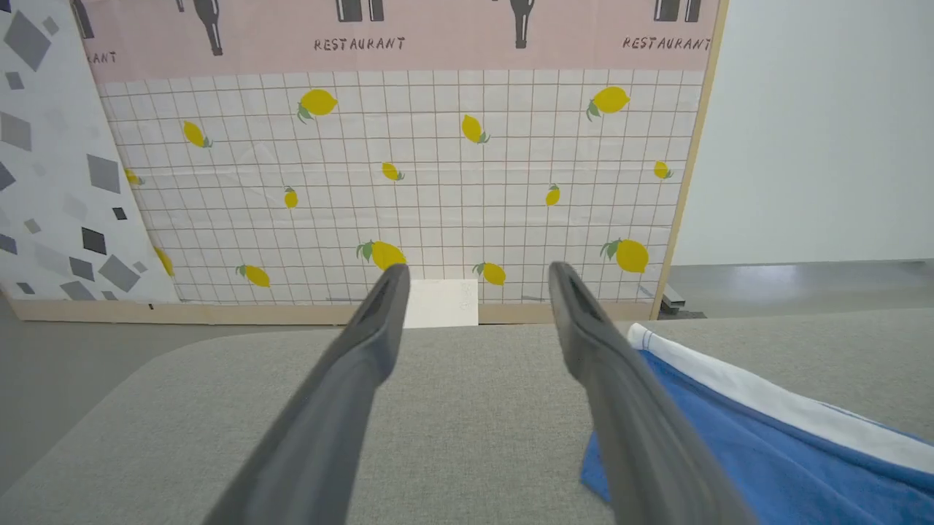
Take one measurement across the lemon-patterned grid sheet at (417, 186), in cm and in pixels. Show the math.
Physical span ≈ 122.1 cm
Opposite edges: (134, 189), (680, 185)
Apparent span = √((680 - 134)² + (189 - 185)²) = 546 px
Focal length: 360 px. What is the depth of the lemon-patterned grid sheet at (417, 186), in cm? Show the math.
Distance = focal length · physical span / apparent span = 360 · 122.1 / 546 = 80.5 cm
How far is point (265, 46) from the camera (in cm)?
66.1
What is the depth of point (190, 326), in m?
0.957
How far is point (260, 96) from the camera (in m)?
0.699
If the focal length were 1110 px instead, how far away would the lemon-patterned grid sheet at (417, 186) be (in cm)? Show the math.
Distance = focal length · physical span / apparent span = 1110 · 122.1 / 546 = 248.2 cm
